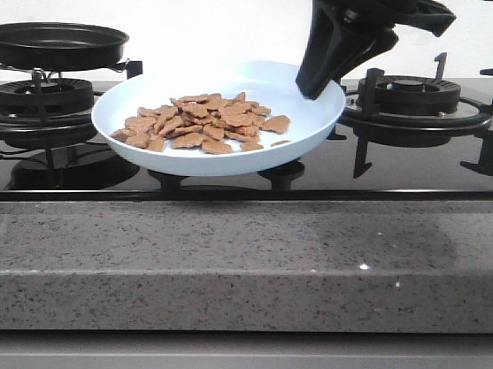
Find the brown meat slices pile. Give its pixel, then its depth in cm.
(228, 123), 30.0 cm
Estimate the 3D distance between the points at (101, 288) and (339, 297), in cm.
13.0
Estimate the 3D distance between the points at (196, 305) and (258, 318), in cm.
3.6
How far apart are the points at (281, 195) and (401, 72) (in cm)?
58.6
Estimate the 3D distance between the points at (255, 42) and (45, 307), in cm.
63.5
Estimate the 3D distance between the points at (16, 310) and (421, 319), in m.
0.23
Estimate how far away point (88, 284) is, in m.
0.24
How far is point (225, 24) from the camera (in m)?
0.75
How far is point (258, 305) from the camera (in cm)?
24.0
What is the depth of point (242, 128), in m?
0.30
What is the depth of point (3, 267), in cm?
23.7
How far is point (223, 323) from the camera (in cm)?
24.5
